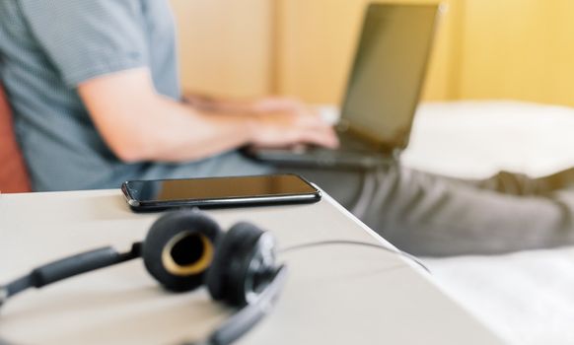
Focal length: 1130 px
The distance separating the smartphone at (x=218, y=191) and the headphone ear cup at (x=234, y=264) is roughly 8 in.
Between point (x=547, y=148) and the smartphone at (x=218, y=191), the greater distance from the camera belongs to point (x=547, y=148).
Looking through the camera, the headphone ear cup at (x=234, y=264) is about 28 in away.
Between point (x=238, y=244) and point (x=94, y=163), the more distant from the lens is point (x=94, y=163).
